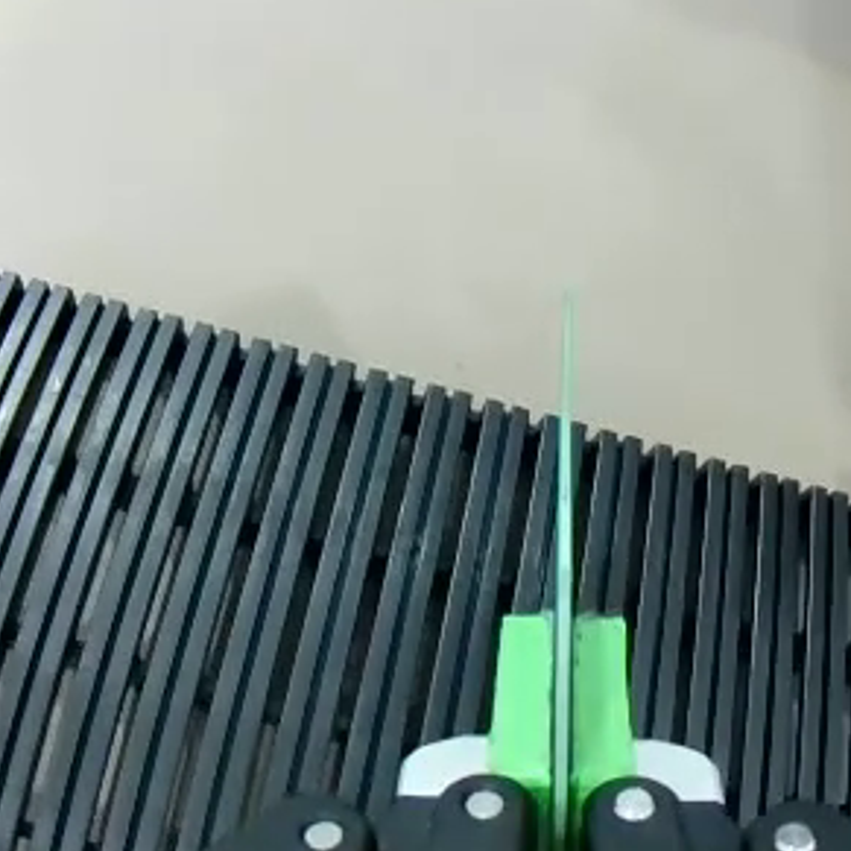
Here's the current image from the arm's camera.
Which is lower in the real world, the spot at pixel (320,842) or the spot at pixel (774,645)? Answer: The spot at pixel (774,645) is lower.
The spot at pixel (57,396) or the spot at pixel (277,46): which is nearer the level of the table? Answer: It's the spot at pixel (277,46).
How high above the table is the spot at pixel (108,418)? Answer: It's 20 millimetres up.
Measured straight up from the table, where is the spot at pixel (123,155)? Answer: Its height is 0 millimetres.
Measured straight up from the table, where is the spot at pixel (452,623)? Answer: Its height is 17 millimetres.
